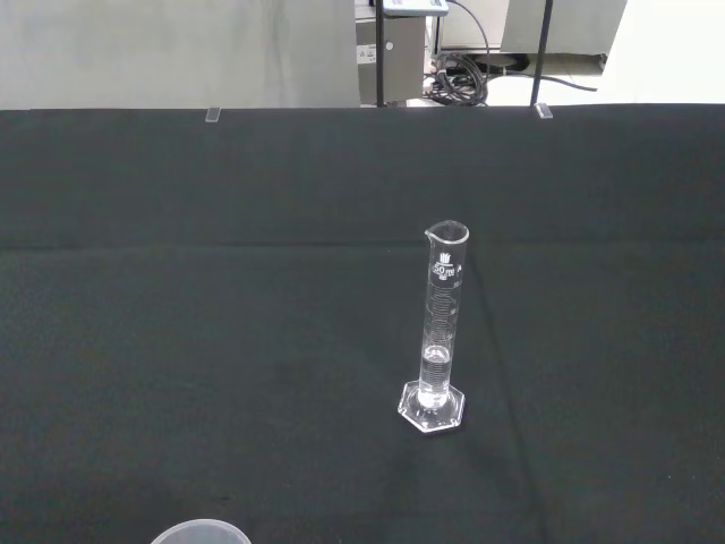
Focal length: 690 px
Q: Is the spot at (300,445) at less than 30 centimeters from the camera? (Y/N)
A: N
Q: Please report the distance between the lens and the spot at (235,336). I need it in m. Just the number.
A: 0.69
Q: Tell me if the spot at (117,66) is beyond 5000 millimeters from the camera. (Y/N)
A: N
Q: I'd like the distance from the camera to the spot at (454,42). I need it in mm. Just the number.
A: 2776
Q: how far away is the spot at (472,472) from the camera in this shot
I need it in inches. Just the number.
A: 23
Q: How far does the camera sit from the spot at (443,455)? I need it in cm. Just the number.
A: 59
